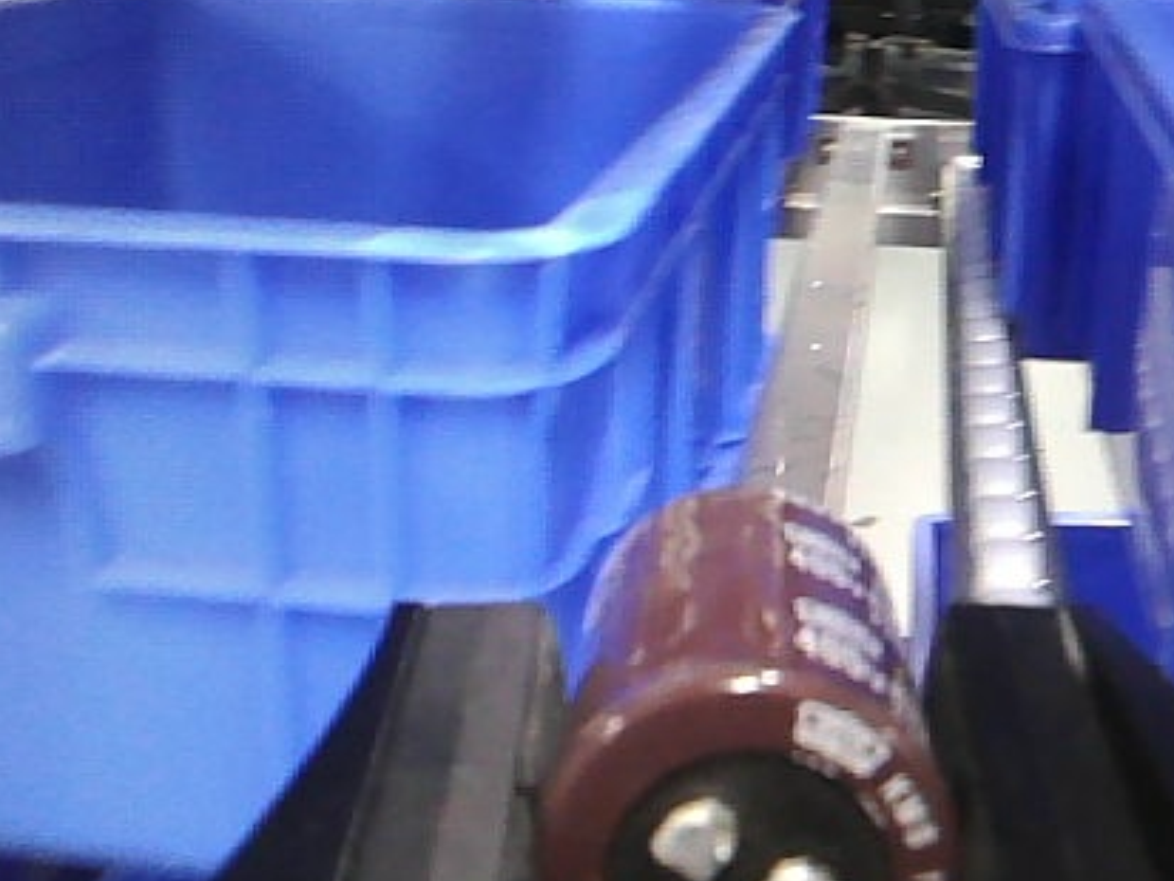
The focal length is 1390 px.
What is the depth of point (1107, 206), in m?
0.538
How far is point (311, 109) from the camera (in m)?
0.686
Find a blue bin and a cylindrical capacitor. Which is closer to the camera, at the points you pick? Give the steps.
Blue bin: pixel (274, 311), depth ≈ 27.3 cm
Cylindrical capacitor: pixel (749, 825), depth ≈ 10.0 cm
Comparison: 10.0 < 27.3
Closer: cylindrical capacitor
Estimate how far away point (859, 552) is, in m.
0.131
